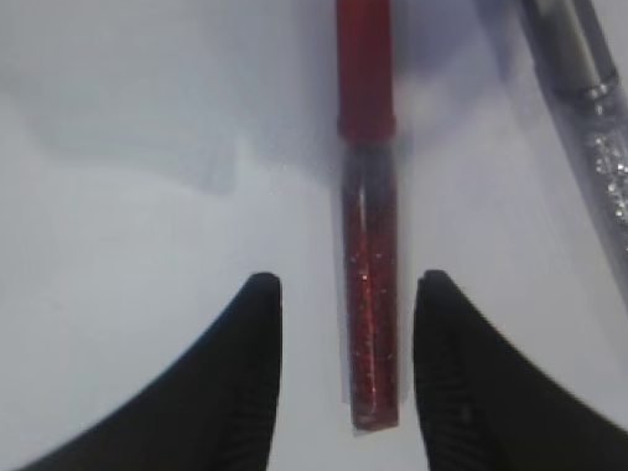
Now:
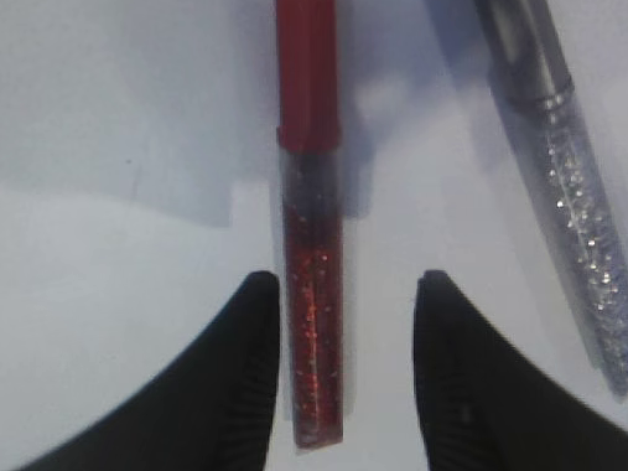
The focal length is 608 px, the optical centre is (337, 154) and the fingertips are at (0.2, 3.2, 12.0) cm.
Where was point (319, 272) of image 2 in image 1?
[375, 256]
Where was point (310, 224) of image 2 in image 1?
[366, 210]
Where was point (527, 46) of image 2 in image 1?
[571, 39]
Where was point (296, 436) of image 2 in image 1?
[354, 417]
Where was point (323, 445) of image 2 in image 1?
[380, 428]
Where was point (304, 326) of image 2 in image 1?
[361, 307]
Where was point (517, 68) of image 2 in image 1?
[562, 60]
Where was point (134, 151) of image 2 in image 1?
[204, 139]
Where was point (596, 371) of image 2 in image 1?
out of view
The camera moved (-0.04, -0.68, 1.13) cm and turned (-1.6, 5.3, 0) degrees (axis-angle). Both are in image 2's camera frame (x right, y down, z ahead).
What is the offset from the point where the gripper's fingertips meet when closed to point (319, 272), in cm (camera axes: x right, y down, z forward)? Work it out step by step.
Same point in image 1: (375, 256)
Lens distortion: small
Without the rotation = (375, 256) rotated by (1.6, -5.3, 0) degrees = (319, 238)
Disparity in y = 238 - 272 = -34 px
Pixels from centre = 238 - 154 = 84 px
Depth = (focal length × move down - pixels from centre × move ahead) / disparity = (608 × (-0.68) - 84 × 1.13) / (-34) = (-413.44 - 94.92) / (-34) = -508.36 / (-34) = 15.0 cm
Right of the camera = (x - centre x) × depth / focal length = (319 - 337) × 15.0 / 608 = -0.4 cm
Down from the camera = (y - centre y) × depth / focal length = (272 - 154) × 15.0 / 608 = 2.9 cm
From the fingertips = (right, down, depth) - fingertips = (-0.4, 2.9, 15.0) - (0.2, 3.2, 12.0) = (-0.6, -0.3, 3.0) cm
Is that point where the fingertips would close? no
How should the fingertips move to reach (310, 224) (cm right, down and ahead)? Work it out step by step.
Same point in image 1: (366, 210)
Lens distortion: small
Without the rotation = (366, 210) rotated by (1.6, -5.3, 0) degrees = (310, 193)
Disparity in y = 193 - 224 = -31 px
Pixels from centre = 193 - 154 = 39 px
Depth = (focal length × move down - pixels from centre × move ahead) / disparity = (608 × (-0.68) - 39 × 1.13) / (-31) = (-413.44 - 44.07) / (-31) = -457.51 / (-31) = 14.8 cm
Right of the camera = (x - centre x) × depth / focal length = (310 - 337) × 14.8 / 608 = -0.7 cm
Down from the camera = (y - centre y) × depth / focal length = (224 - 154) × 14.8 / 608 = 1.7 cm
From the fingertips = (right, down, depth) - fingertips = (-0.7, 1.7, 14.8) - (0.2, 3.2, 12.0) = (-0.9, -1.5, 2.8) cm
Is that point where the fingertips would close? no
